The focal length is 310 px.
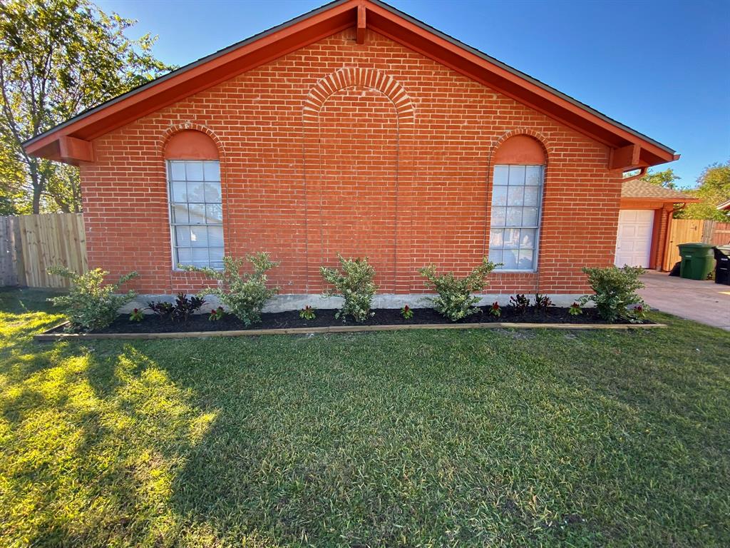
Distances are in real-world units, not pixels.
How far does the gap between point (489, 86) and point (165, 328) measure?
7400mm

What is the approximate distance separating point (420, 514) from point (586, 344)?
13.6 ft

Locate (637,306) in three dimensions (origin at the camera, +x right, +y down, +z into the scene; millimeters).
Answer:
(5117, 609, 5820)

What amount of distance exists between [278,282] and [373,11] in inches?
200

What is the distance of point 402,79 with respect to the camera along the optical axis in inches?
231

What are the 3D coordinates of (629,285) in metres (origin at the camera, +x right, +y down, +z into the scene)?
(4.79, 0.21, 5.61)

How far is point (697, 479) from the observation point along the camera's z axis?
7.41 ft

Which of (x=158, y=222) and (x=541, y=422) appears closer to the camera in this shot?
(x=541, y=422)

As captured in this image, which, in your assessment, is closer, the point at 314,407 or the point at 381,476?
the point at 381,476

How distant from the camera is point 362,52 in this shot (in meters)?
5.79

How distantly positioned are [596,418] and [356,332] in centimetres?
335

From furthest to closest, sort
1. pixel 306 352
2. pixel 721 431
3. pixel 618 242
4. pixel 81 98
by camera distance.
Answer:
pixel 618 242 > pixel 81 98 > pixel 306 352 > pixel 721 431

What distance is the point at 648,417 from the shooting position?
3.01 meters

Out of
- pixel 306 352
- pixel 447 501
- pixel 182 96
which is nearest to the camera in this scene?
pixel 447 501

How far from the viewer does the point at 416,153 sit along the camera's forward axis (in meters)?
6.02

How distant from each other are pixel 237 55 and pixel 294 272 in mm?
3847

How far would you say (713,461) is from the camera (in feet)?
8.03

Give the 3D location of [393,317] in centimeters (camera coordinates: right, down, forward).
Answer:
(55, 82, 591)

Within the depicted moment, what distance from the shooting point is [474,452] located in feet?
8.29

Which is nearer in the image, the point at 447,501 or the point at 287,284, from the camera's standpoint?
the point at 447,501

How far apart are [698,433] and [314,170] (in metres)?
6.10

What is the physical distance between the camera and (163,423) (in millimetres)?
2887

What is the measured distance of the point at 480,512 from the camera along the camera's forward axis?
2.01 metres
